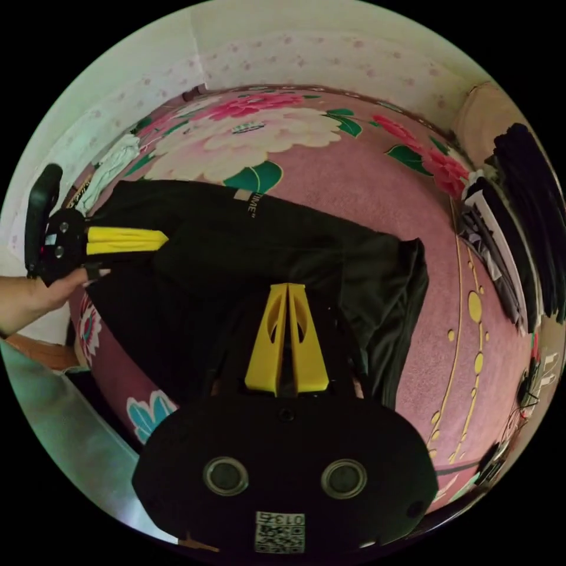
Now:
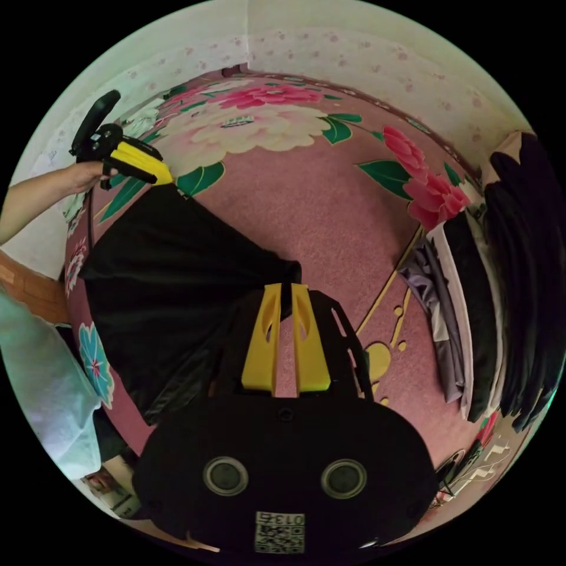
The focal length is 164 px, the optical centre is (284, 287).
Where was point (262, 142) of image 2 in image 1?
[296, 140]
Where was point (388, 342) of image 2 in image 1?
[475, 289]
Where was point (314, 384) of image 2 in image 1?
on the gripper
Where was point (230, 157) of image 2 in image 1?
[274, 156]
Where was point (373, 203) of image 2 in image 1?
[417, 183]
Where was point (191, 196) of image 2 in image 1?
[259, 195]
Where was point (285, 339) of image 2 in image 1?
[429, 311]
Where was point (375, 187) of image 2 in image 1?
[409, 170]
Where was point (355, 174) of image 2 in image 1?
[390, 161]
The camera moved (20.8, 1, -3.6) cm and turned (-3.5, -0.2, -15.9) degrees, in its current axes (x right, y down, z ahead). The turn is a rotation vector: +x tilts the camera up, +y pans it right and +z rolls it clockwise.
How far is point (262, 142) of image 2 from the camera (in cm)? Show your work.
Match in image 1: (296, 140)
Lens distortion: too large to triangulate
Depth ≈ 36.1 cm
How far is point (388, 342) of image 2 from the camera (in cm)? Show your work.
Match in image 1: (475, 289)
Lens distortion: too large to triangulate
Depth ≈ 23.3 cm
